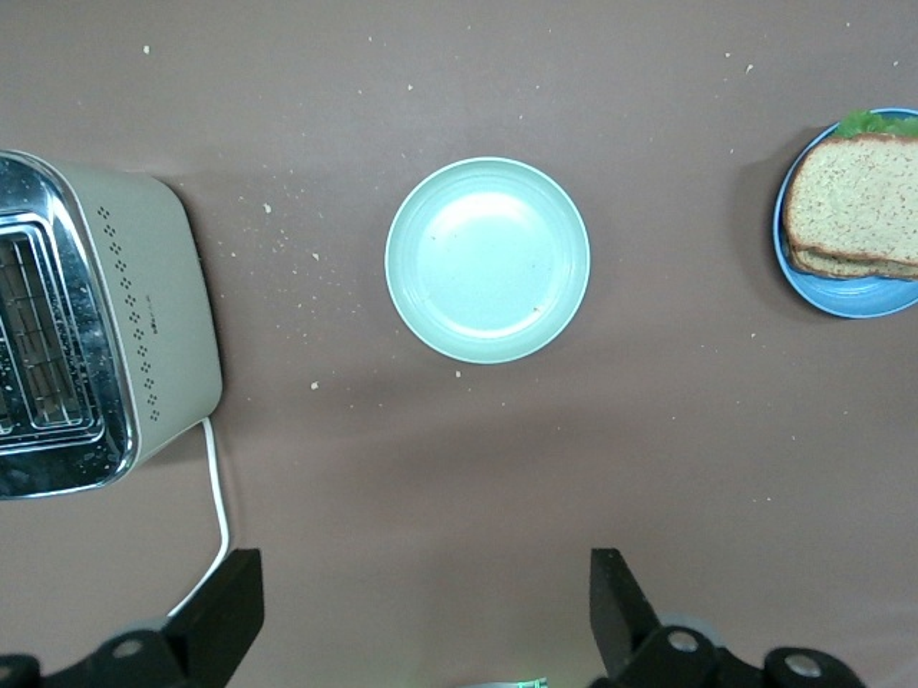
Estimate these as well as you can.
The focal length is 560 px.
[request] To get to the blue plate at (485, 247) in this view, which way must the lettuce at (862, 121) slide, left or right?
[reply] Left
[request] Would the robot find the blue plate at (485, 247) narrow enough for its fingers, which open to 9.2 cm? (yes/no)
[reply] No
[request] Determine if the lettuce at (862, 121) sits right or left of the toaster at (109, 364) in the picture.
[reply] Right
[request] is the blue plate at (485, 247) down or up from the toaster at (109, 364) in the frame
[reply] Up
[request] When the lettuce at (862, 121) is moved to the toaster at (109, 364), is the motion up or down in the image?
[reply] Down
